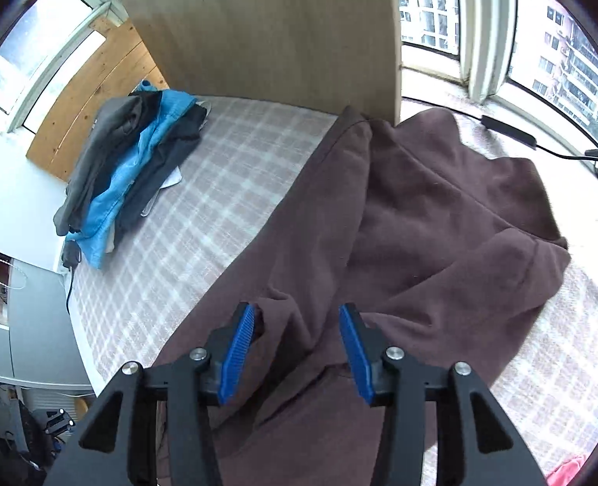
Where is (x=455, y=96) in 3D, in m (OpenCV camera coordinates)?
(0.208, -0.195, 0.223)

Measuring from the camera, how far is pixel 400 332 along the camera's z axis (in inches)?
6.03

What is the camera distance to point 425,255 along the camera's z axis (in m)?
0.170

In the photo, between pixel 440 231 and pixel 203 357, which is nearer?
pixel 203 357

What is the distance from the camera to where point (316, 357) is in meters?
0.164

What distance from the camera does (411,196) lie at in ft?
0.625

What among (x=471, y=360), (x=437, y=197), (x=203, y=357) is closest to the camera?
(x=203, y=357)

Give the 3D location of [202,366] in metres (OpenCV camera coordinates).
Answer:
(-0.032, 0.040, 0.067)

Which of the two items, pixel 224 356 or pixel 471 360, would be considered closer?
pixel 224 356

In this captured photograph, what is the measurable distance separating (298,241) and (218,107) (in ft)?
1.017

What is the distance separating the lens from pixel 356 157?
196mm

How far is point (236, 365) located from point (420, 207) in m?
0.184

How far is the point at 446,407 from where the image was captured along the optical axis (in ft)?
0.172

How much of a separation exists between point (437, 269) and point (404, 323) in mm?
52

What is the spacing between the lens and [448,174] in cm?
18.6

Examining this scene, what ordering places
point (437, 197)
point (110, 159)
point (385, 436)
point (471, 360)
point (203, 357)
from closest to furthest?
1. point (385, 436)
2. point (203, 357)
3. point (471, 360)
4. point (437, 197)
5. point (110, 159)

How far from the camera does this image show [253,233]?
244mm

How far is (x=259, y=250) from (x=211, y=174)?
0.519 ft

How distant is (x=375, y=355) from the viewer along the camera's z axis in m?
0.074

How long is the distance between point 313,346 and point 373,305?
0.055 meters

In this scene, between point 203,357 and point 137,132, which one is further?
point 137,132

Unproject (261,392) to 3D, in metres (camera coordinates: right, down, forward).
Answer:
(-0.030, 0.120, 0.165)

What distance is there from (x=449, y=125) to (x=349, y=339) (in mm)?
244
